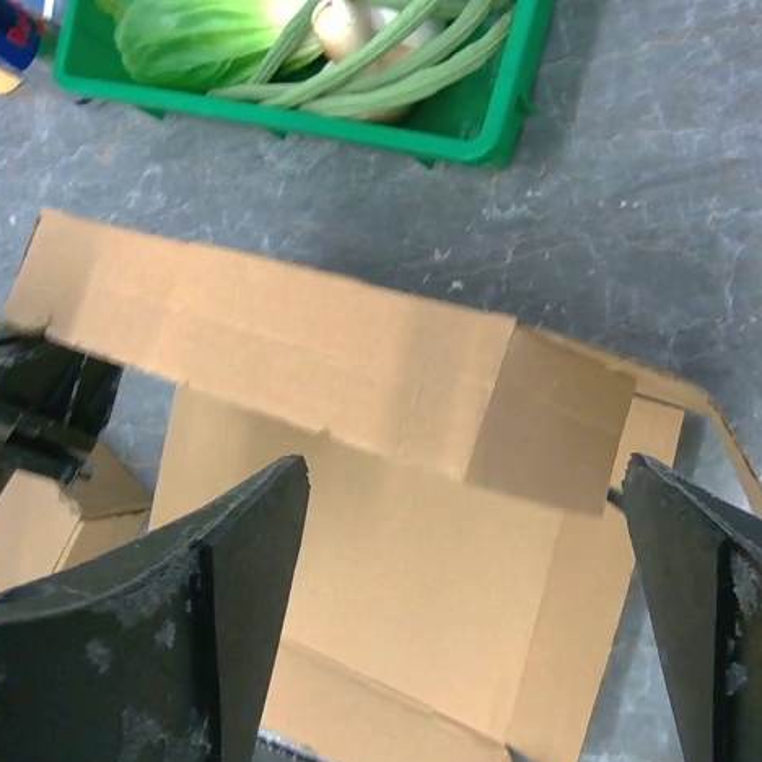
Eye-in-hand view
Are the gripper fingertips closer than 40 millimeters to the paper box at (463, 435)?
No
